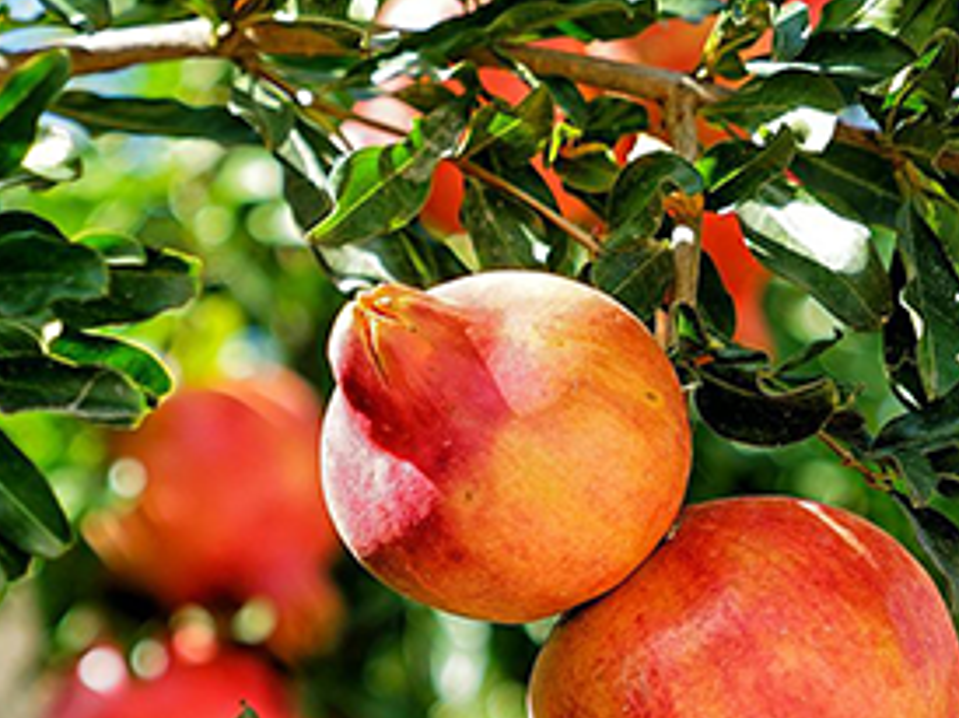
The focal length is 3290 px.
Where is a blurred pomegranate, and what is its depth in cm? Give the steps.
Location: (229, 506)
Opposite edges: (187, 390), (285, 656)
Apparent size = √((285 - 187)² + (656 - 390)²) = 283 px
Actual size ≈ 8.9 cm
Depth = focal length × actual size / apparent size = 3290 × 8.9 / 283 = 103.5 cm
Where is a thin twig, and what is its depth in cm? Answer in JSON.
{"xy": [75, 50], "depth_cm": 66.5}
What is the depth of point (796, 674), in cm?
59.9
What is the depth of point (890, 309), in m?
0.625
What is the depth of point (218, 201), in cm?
107.0
